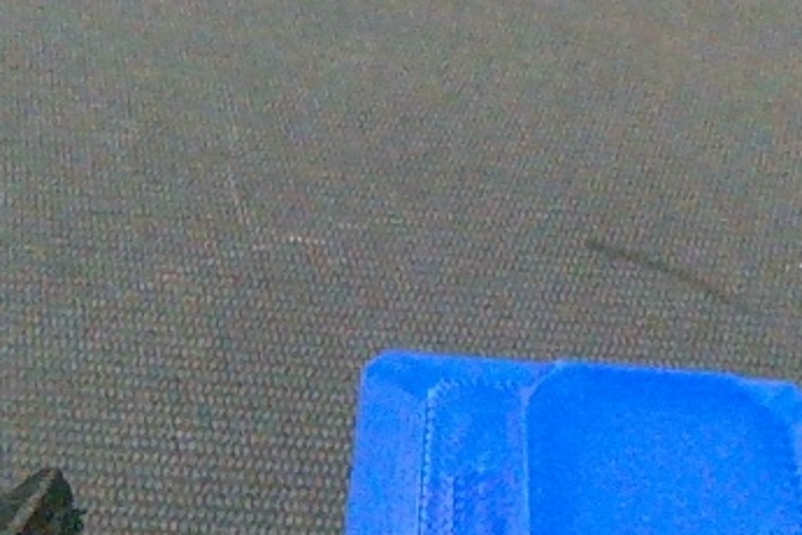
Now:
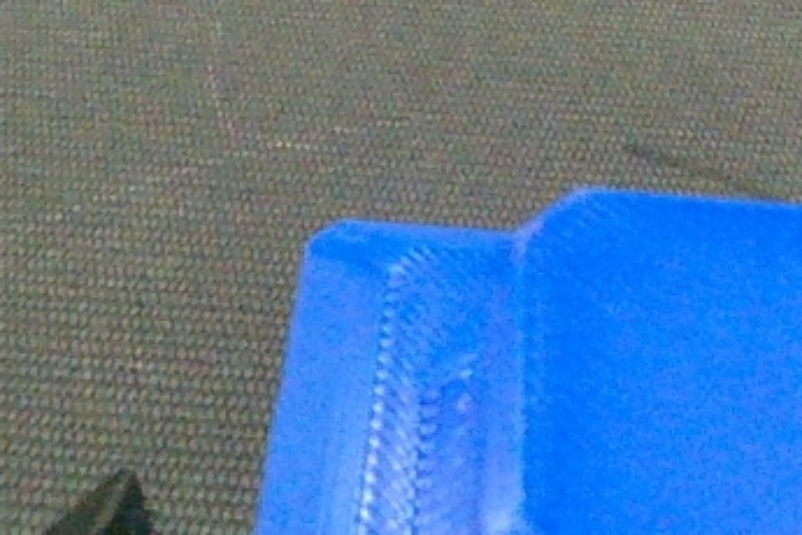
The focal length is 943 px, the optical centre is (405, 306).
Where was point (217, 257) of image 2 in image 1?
[242, 338]
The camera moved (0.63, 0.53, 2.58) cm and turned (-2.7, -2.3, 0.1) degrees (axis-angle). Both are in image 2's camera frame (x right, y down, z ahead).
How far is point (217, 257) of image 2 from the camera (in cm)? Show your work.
Match in image 1: (242, 338)
Lens distortion: small
Corrected for the turn = (242, 338) rotated by (2.7, 2.3, -0.1) degrees = (281, 294)
Disparity in x = 281 − 217 = 64 px
Pixels from centre = 281 − 405 = -124 px
Depth = (focal length × move right − pixels from centre × move ahead) ÷ disparity = (943 × 0.63 − (-124) × 2.58) ÷ 64 = (594.09 − (-319.92)) ÷ 64 = 914.01 ÷ 64 = 14.3 cm
